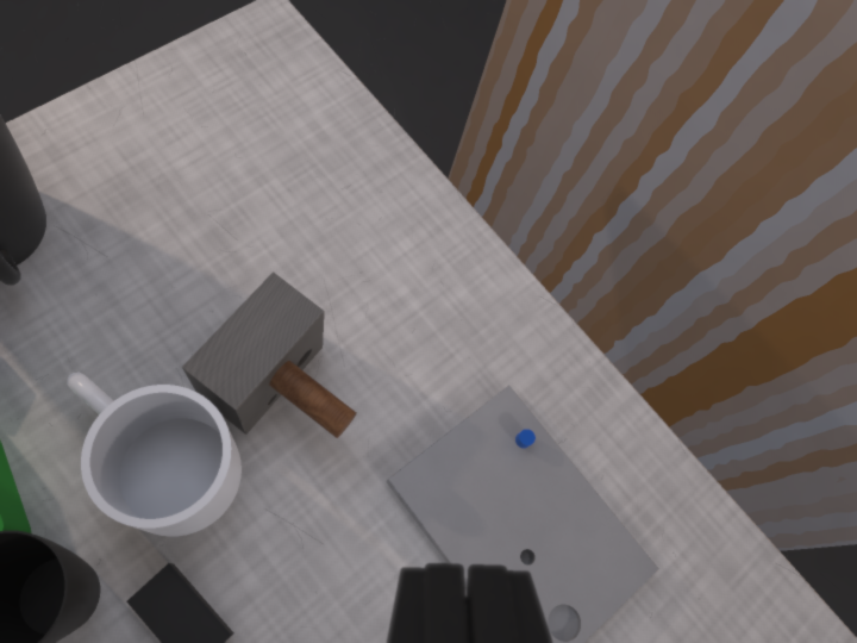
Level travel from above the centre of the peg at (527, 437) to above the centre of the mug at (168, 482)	0.21 m
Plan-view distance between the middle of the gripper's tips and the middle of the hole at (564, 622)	0.12 m
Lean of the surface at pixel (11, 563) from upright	6°
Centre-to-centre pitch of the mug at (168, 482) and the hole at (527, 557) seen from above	0.21 m
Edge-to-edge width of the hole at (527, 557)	0.01 m
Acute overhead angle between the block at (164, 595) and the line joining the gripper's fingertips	43°
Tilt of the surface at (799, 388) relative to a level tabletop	90°
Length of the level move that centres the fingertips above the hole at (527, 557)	0.10 m
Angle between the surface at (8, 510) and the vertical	0°
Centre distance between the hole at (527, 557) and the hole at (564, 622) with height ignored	0.04 m
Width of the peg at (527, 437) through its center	0.01 m
